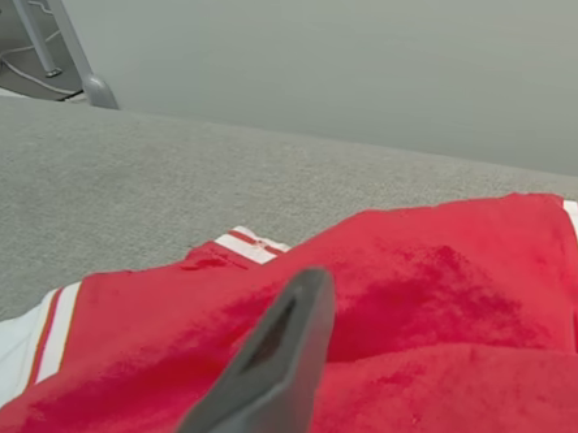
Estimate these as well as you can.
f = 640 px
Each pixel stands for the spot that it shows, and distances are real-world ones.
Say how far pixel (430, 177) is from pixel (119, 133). about 240 mm
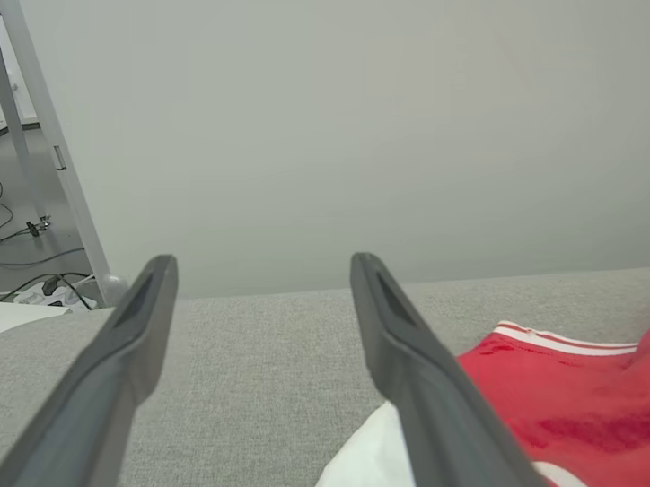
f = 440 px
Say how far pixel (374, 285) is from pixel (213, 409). about 218 mm
